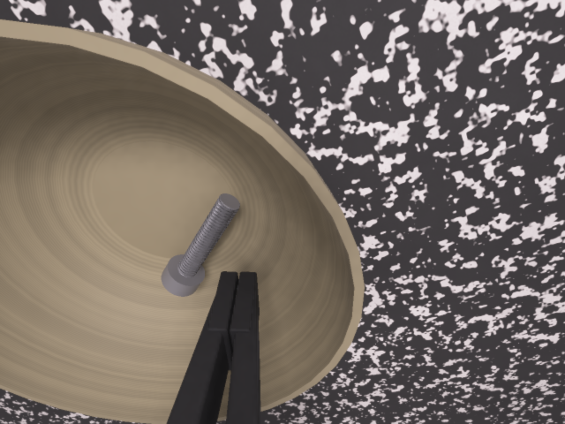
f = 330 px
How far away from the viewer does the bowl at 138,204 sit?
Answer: 15.7 cm
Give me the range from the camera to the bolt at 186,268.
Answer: 15.7 cm
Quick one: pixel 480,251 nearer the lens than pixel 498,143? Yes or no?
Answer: no
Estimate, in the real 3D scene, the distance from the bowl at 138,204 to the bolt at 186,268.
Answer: 3.8 cm
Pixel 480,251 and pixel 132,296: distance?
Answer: 18.3 cm
